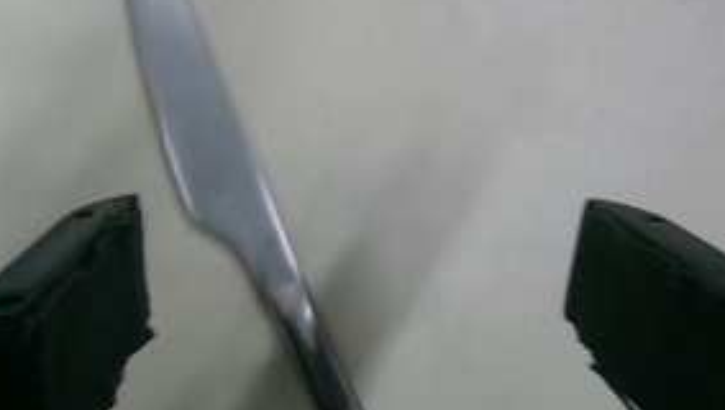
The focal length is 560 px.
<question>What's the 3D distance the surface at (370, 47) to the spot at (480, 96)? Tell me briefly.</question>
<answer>Looks like 3.6 centimeters.</answer>
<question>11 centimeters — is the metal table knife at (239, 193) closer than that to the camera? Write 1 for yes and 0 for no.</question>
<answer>0</answer>
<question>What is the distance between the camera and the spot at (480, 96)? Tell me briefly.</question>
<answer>Close to 17.1 centimeters.</answer>
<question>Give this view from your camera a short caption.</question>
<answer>Table knife between open gripper fingers</answer>
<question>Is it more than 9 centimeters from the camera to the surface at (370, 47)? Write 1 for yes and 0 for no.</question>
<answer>1</answer>
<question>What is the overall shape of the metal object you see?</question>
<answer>Long and narrow, with a wider blade</answer>
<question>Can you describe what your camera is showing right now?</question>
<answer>A shiny metal table knife lies on a plain pale surface, with two dark gripper fingers at the left and right edges of the view.</answer>
